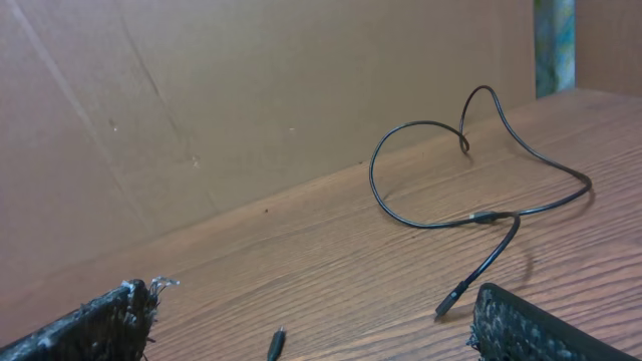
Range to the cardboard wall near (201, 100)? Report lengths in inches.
22.5
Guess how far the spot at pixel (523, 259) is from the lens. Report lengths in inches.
12.4
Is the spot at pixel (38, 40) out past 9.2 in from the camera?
Yes
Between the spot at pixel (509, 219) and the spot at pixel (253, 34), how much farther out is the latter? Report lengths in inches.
6.8
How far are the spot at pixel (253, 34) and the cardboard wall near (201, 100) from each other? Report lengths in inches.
5.7
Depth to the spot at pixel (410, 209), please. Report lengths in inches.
17.7
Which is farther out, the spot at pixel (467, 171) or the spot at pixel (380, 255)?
spot at pixel (467, 171)
